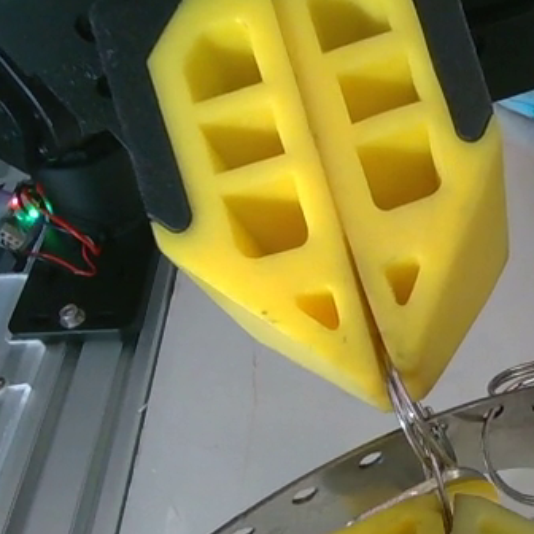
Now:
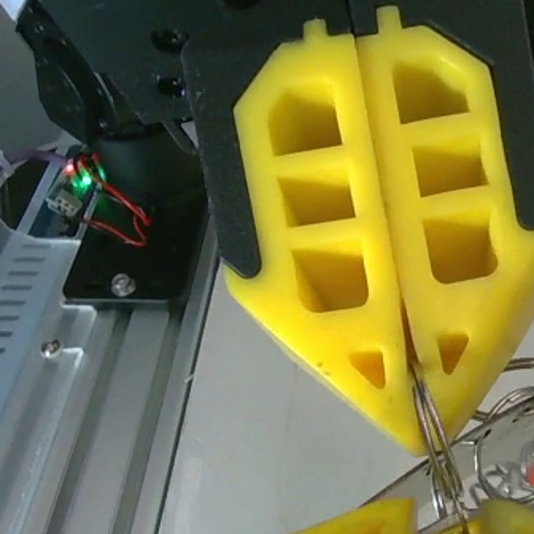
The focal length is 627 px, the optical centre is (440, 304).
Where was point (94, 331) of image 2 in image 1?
[42, 366]
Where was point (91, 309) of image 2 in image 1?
[39, 343]
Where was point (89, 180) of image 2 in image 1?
[37, 214]
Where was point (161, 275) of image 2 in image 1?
[112, 304]
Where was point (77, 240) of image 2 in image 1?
[24, 275]
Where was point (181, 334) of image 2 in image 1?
[135, 363]
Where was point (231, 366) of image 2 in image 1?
[187, 392]
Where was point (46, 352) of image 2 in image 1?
out of view
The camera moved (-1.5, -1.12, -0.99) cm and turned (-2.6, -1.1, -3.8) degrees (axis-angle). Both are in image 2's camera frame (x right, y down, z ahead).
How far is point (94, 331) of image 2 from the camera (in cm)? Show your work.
Match in image 1: (42, 366)
Lens distortion: small
Corrected for the turn = (42, 366) rotated by (2.6, 1.1, 3.8) degrees = (57, 311)
Parallax in x = 57 - 94 = -37 px
Pixels from centre = 57 - 440 = -383 px
Depth = (focal length * move right - pixels from centre * move ahead) / parallax = (627 * (-1.5) - (-383) * (-0.99)) / (-37) = (-940.5 - 379.17) / (-37) = -1319.67 / (-37) = 35.7 cm
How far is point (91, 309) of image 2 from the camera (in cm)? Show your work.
Match in image 1: (39, 343)
Lens distortion: small
Corrected for the turn = (39, 343) rotated by (2.6, 1.1, 3.8) degrees = (55, 288)
Parallax in x = 55 - 91 = -36 px
Pixels from centre = 55 - 440 = -385 px
Depth = (focal length * move right - pixels from centre * move ahead) / parallax = (627 * (-1.5) - (-385) * (-0.99)) / (-36) = (-940.5 - 381.15) / (-36) = -1321.65 / (-36) = 36.7 cm
